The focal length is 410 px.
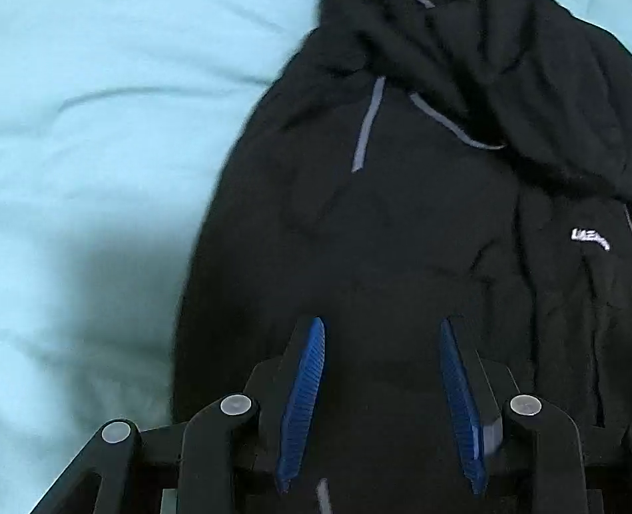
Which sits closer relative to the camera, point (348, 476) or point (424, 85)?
point (348, 476)

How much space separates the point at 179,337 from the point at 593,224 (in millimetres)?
400

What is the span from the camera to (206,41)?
0.268 m

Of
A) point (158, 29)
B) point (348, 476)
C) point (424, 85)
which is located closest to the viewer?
point (348, 476)

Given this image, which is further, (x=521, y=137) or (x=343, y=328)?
(x=521, y=137)

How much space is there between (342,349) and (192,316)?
0.085m

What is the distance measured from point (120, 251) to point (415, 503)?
22.2cm

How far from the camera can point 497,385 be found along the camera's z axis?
85 mm

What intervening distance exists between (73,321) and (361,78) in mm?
274

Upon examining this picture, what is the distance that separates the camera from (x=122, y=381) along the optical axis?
0.671 feet

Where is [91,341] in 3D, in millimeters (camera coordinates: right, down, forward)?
(-129, 50, 205)

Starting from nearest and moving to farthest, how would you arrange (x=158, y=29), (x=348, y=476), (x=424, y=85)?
(x=348, y=476) → (x=158, y=29) → (x=424, y=85)

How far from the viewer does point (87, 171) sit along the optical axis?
224mm

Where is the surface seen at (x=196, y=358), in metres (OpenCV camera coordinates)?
(-0.064, 0.054, 0.208)

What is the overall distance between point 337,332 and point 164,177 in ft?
0.459

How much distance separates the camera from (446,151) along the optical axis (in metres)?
0.318

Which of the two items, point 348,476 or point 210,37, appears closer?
point 348,476

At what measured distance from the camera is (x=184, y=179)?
244mm

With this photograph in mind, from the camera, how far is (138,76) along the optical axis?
0.796 feet

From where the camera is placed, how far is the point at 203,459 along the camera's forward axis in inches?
2.68

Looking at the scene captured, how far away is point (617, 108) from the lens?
332 millimetres

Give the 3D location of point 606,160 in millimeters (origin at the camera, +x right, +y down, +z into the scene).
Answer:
(267, -86, 304)

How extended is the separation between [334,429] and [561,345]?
0.212 m
